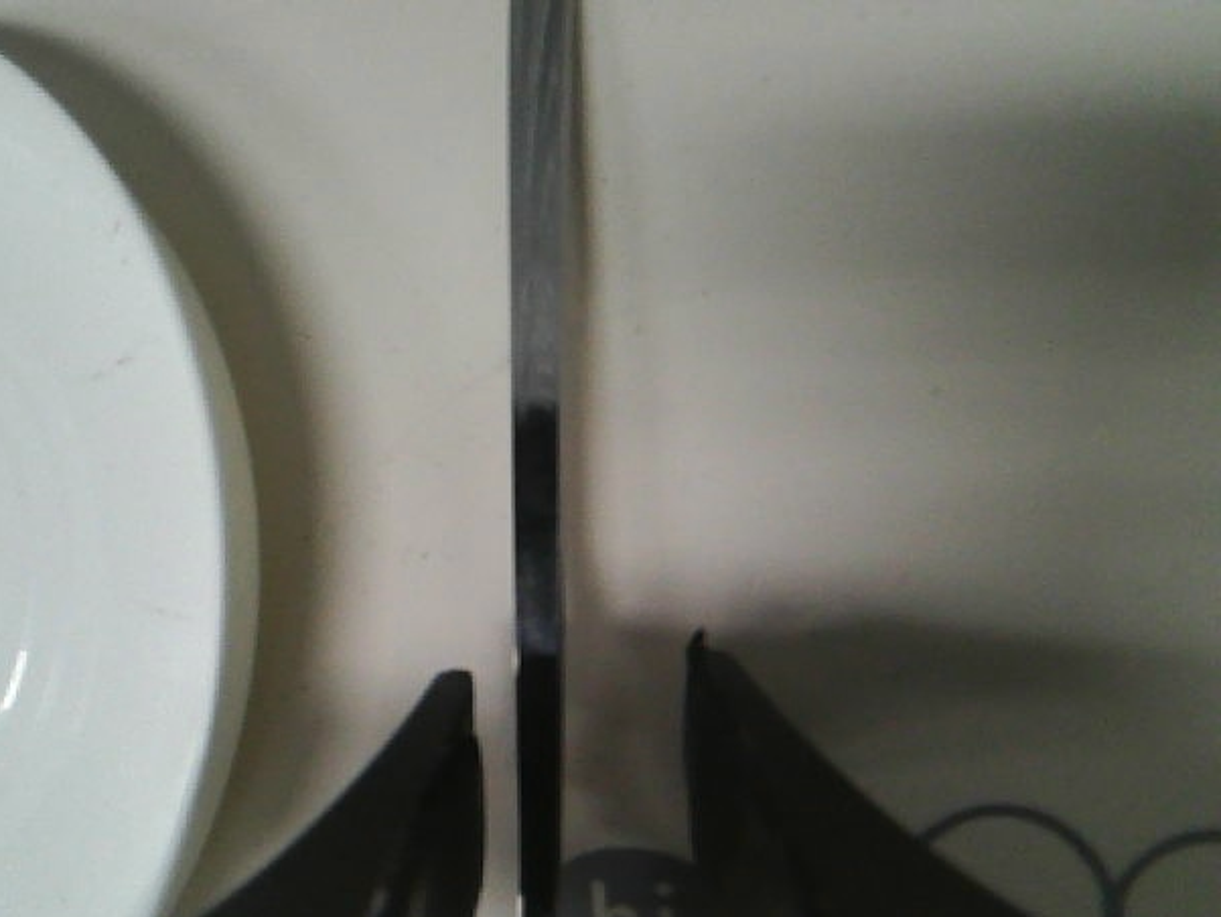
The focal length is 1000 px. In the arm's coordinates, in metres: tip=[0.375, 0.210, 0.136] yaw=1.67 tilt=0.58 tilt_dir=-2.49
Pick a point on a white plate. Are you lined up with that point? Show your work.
White plate: at (92, 542)
Going straight down, the gripper lands at: (630, 720)
Error right in the picture ~ -0.085 m
Error up in the picture ~ 0.027 m
Picture right, in the arm's axes = (cos(yaw), sin(yaw)) = (cos(1.67), sin(1.67)) = (-0.099, 0.995)
Picture up, in the arm's axes = (-sin(yaw), cos(yaw)) = (-0.995, -0.099)
Move = error right * picture right + error up * picture up = -0.085 * (-0.099, 0.995) + 0.027 * (-0.995, -0.099) = (-0.018, -0.087) m
Goal = tip + move = (0.375, 0.210) + (-0.018, -0.087) = (0.357, 0.123) m
Distance to move = sqrt((-0.018)**2 + (-0.087)**2) = 0.089 m
Lined up (within 0.02 m)? 0.089 >= 0.02, so no
